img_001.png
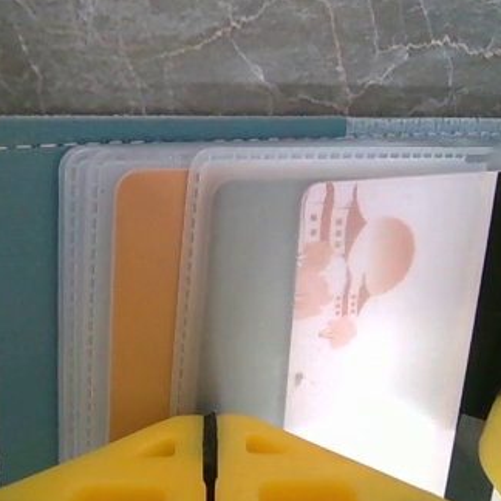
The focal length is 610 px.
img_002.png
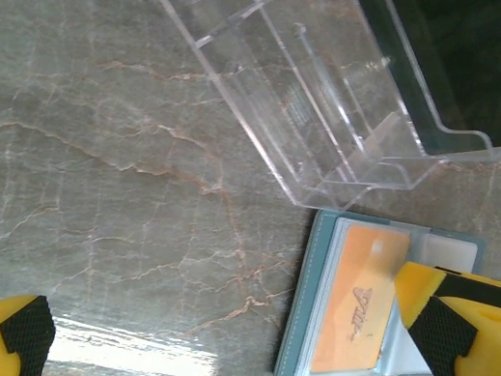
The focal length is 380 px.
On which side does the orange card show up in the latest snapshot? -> Right.
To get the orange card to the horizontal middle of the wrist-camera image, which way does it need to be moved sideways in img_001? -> Right.
